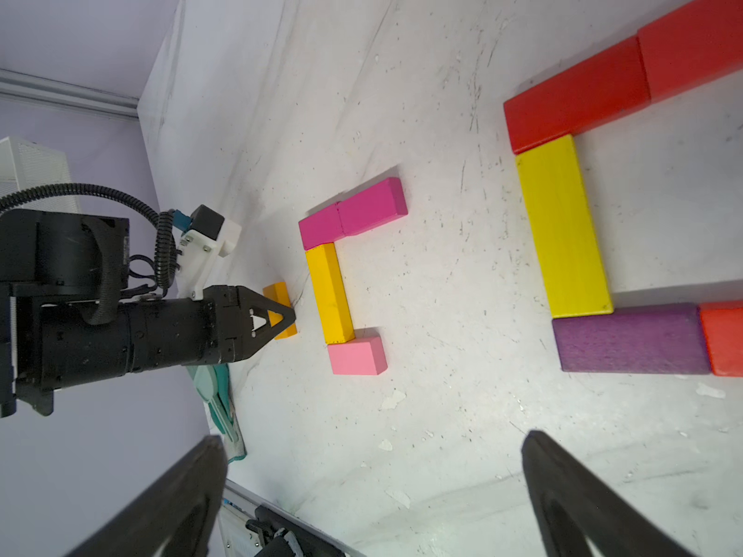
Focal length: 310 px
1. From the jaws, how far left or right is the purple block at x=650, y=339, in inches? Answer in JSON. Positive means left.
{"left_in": -5.4}
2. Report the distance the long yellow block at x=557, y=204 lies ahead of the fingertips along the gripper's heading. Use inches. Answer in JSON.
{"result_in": 4.3}
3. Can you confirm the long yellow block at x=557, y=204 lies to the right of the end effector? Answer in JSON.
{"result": true}
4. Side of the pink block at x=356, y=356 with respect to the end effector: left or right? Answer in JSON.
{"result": "left"}
